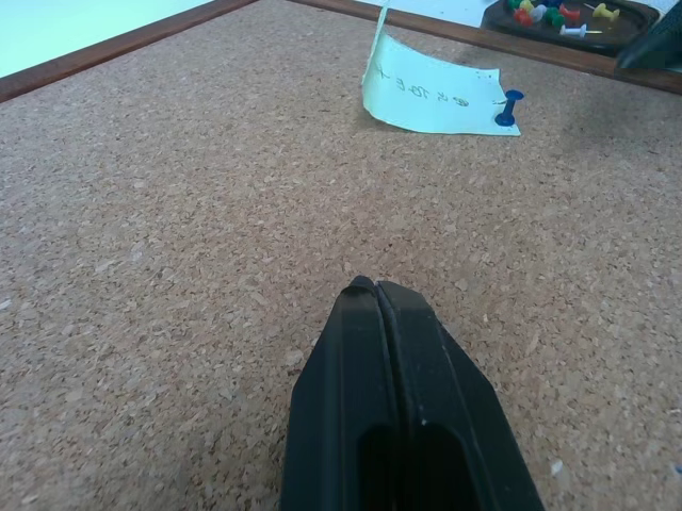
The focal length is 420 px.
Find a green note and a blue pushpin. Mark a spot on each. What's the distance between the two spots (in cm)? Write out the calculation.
Green note: pixel (432, 89), depth ≈ 18.2 cm
Blue pushpin: pixel (508, 106), depth ≈ 16.5 cm
Offset across the image ≈ 3.0 cm
Depth offset = 18.2 - 16.5 = 1.7 cm
Distance = sqrt(offset across the image^2 + depth offset^2) = sqrt(3.0^2 + 1.7^2) = 3.4 cm
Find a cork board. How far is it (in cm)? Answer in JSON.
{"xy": [161, 267], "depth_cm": 11.7}
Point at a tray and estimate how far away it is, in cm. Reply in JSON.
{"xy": [565, 16], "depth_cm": 24.6}
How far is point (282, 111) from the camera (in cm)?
17.5
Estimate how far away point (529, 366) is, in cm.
9.8
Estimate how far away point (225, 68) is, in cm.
20.2
